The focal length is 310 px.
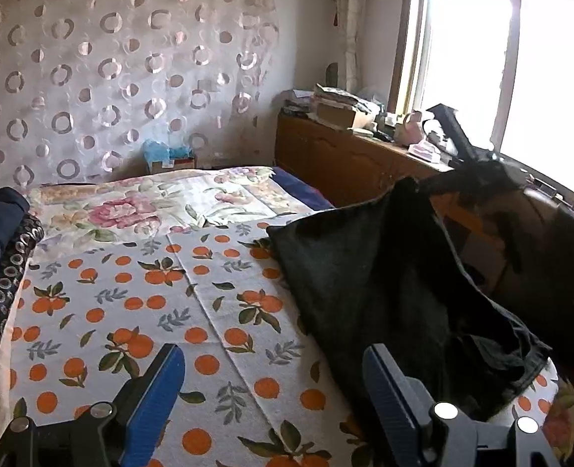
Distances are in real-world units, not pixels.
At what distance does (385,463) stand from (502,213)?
0.975ft

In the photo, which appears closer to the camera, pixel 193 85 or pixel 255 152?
pixel 193 85

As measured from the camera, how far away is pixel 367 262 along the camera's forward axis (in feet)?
1.12

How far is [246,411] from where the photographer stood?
19.5 cm

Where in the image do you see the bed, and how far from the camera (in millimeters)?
[201,336], 252 millimeters

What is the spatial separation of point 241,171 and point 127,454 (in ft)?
4.83

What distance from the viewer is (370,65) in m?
1.86

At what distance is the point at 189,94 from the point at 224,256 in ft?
5.89

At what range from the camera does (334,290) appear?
316 mm

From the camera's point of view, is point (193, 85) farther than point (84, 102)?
Yes

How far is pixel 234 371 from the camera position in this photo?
0.739 ft

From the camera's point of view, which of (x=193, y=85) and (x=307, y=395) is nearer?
(x=307, y=395)

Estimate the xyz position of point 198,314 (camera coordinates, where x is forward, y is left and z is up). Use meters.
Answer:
(0.277, 0.084, -0.076)

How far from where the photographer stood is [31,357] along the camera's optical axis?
0.18 metres

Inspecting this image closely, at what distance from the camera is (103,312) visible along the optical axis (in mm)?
252

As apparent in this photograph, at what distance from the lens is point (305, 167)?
2.07 metres

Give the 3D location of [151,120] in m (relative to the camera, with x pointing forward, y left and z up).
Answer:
(1.746, 0.845, 0.749)

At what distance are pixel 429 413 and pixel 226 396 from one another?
175 mm
